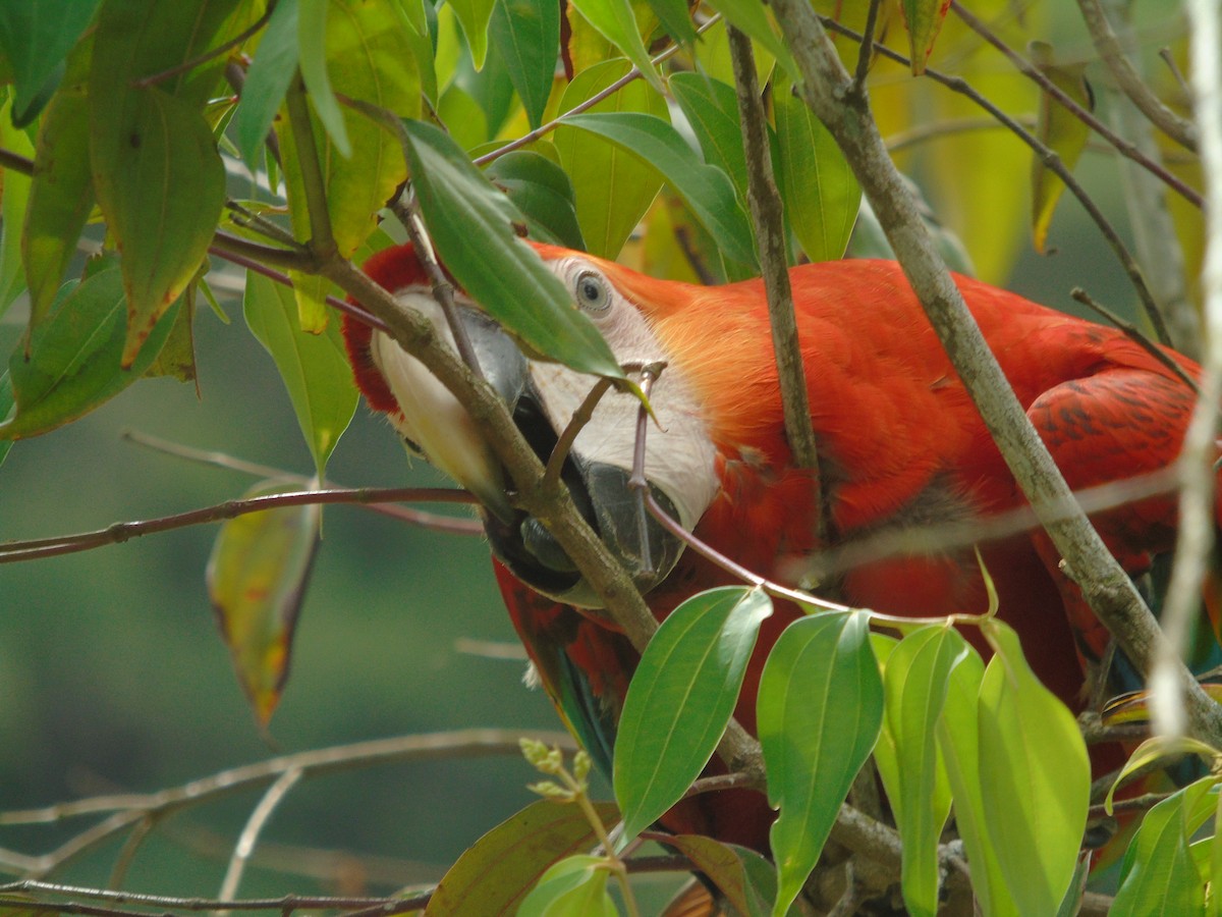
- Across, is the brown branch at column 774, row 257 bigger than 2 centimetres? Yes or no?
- no
